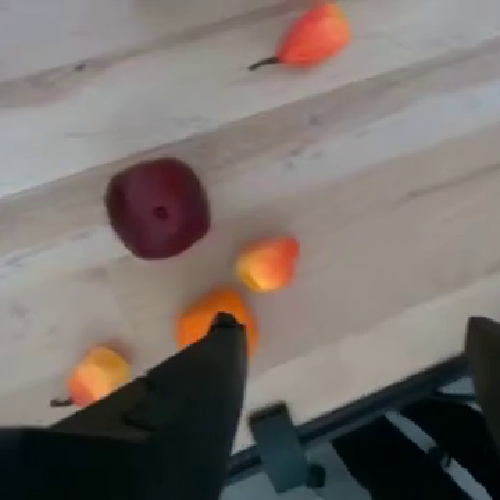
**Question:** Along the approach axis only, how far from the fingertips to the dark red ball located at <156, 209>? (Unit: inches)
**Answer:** I'd say 3.4 in.

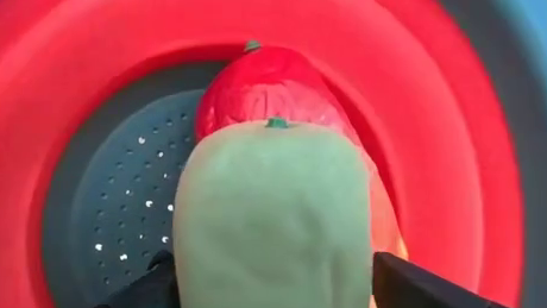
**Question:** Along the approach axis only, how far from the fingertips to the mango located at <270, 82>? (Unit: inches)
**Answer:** I'd say 1.2 in.

